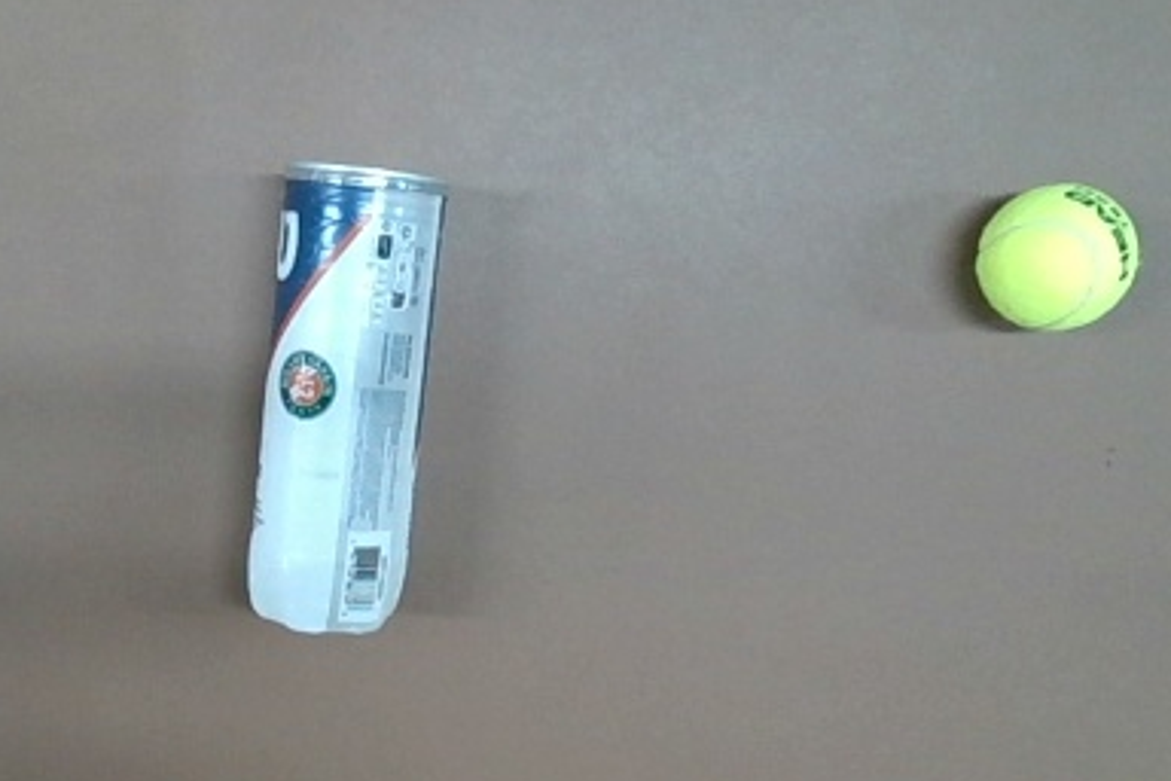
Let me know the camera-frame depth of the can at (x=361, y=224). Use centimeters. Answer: It's about 50.7 cm away.
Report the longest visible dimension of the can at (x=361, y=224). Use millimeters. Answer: Approximately 211 mm.
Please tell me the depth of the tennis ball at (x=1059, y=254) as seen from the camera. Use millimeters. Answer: Estimated at 522 mm.
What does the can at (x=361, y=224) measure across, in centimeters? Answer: Probably around 7.3 cm.
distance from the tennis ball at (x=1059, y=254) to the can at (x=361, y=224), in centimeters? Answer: I'd say 31.1 cm.
